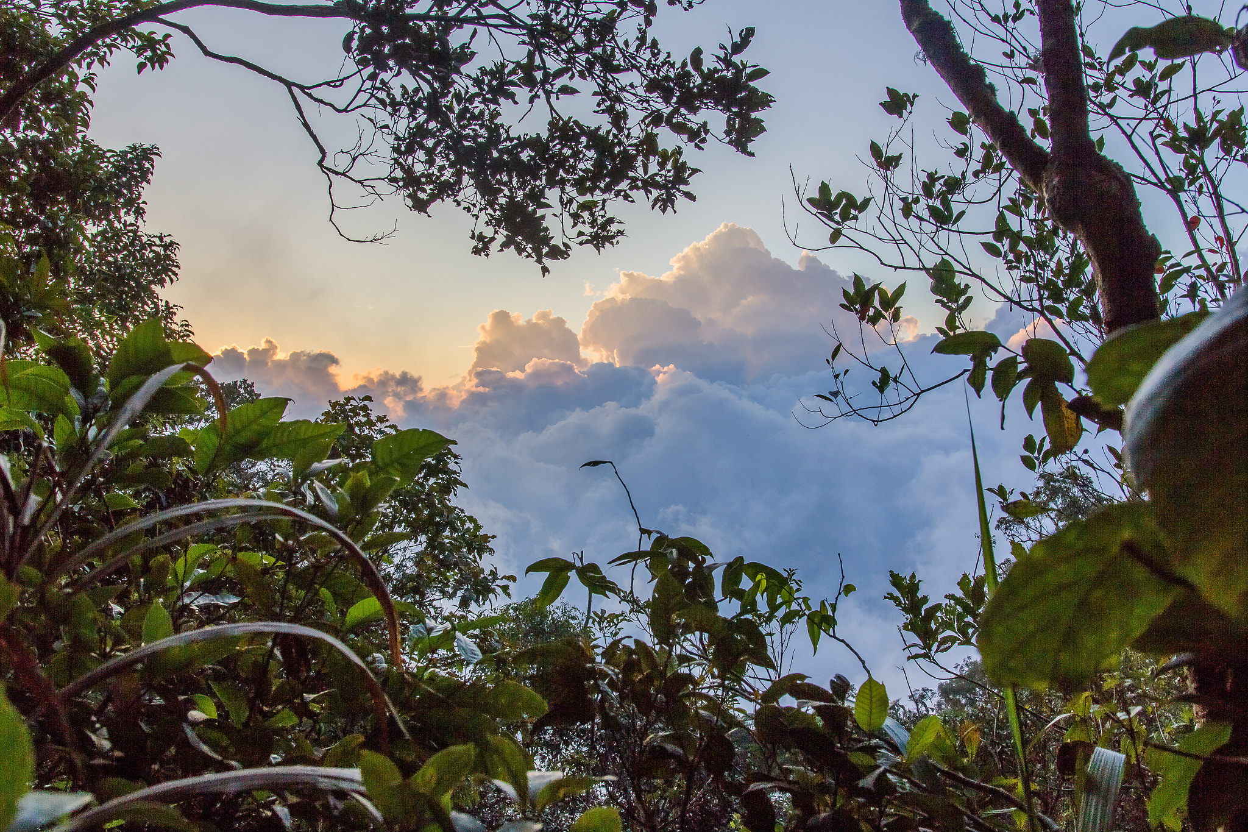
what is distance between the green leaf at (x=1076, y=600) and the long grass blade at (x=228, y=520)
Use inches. 26.1 in.
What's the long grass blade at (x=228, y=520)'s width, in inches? 0.6 in.
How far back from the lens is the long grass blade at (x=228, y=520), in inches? 26.3 in.
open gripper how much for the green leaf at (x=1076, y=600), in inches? 2.7 in.
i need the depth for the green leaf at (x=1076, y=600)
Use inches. 14.4 in.
